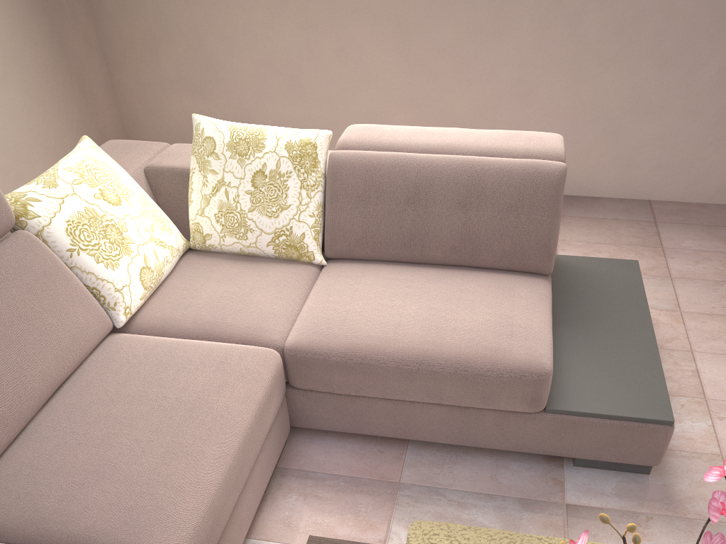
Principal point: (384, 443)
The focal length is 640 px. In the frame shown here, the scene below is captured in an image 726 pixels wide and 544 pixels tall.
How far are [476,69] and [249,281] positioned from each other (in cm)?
197

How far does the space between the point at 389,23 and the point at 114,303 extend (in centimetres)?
224

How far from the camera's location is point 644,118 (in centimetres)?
325

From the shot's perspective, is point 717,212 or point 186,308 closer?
point 186,308

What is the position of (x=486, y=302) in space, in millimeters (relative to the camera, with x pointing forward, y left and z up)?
(2003, -318, 441)

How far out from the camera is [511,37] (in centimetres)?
311

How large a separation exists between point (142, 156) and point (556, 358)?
171 centimetres

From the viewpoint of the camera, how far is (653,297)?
109 inches

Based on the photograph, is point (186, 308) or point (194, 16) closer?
point (186, 308)

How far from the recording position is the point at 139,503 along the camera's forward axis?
1.42 metres

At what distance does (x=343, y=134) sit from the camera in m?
2.26

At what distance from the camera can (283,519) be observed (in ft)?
6.19

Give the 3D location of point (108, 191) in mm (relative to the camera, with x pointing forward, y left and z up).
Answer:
(1953, 841, 766)

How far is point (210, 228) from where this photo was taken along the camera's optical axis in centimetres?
221

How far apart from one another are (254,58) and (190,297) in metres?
2.06

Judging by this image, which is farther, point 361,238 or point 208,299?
point 361,238

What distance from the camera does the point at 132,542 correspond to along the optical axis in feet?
4.43

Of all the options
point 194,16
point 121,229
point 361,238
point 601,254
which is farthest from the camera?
point 194,16

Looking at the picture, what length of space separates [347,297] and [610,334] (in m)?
0.89

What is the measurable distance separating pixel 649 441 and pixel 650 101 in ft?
7.25

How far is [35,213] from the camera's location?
178 centimetres

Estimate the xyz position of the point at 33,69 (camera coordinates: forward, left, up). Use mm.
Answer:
(3004, 1641, 1749)

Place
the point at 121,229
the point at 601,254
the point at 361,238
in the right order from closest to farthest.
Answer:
the point at 121,229
the point at 361,238
the point at 601,254
